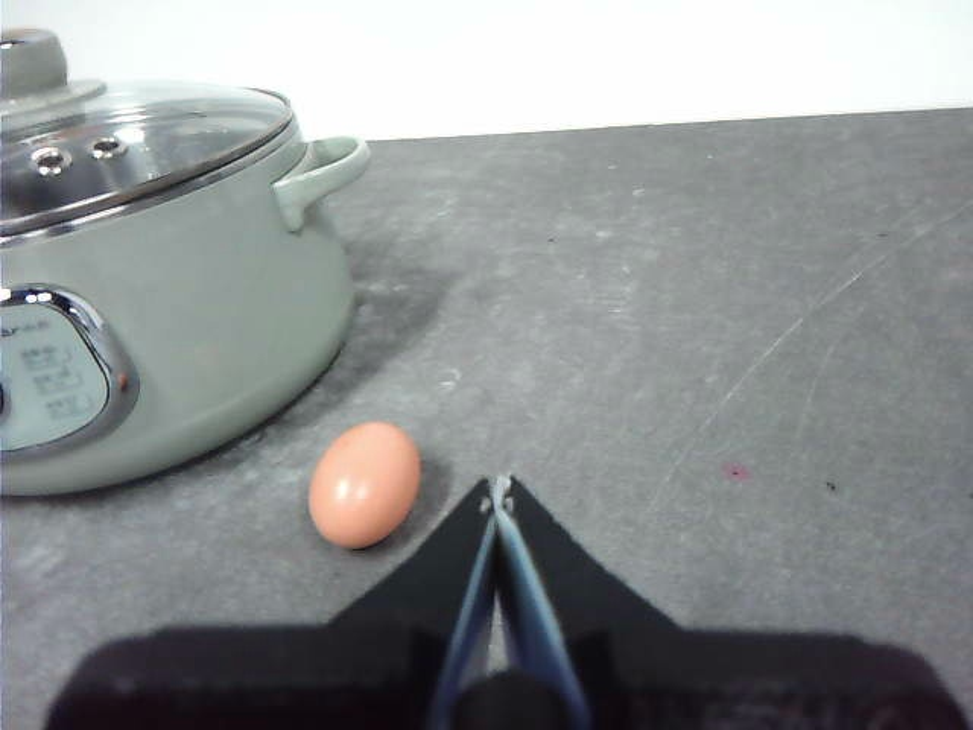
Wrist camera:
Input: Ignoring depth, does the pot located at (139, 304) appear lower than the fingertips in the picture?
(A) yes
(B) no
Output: (B) no
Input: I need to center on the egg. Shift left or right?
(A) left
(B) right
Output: (A) left
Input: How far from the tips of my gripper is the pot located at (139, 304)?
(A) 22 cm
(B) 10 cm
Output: (A) 22 cm
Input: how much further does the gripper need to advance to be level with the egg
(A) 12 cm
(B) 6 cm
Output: (A) 12 cm
